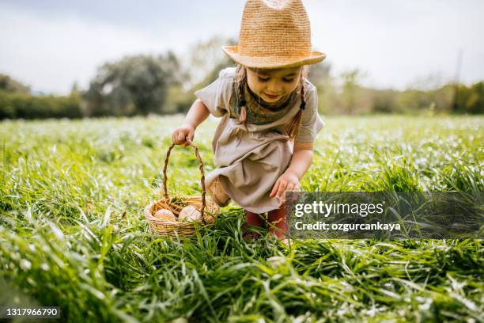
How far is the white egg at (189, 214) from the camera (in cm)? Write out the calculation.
Edges: (178, 215), (201, 215)
Physical size ≈ 16.2 cm
Size in the image = 201 - 178 = 23 px
Focal length ≈ 320 px
Depth = focal length × physical size / size in the image = 320 × 16.2 / 23 = 225.4 cm
